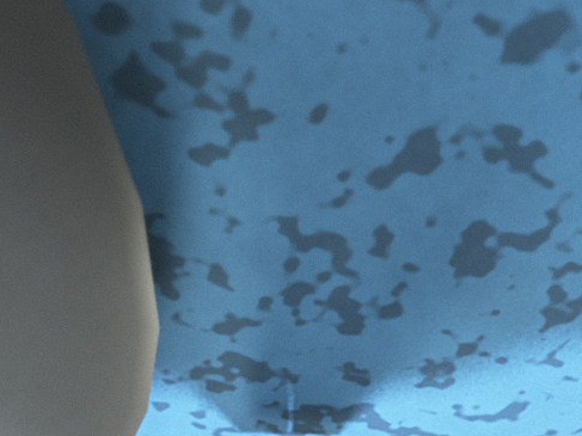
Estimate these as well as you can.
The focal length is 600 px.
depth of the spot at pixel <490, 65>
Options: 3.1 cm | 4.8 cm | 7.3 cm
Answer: 7.3 cm
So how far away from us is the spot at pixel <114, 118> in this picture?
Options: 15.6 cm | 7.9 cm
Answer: 7.9 cm
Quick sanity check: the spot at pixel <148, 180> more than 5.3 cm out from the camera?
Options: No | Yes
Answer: Yes
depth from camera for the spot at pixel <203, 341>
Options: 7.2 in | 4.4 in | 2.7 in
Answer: 4.4 in
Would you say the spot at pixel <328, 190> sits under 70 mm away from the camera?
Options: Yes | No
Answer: No
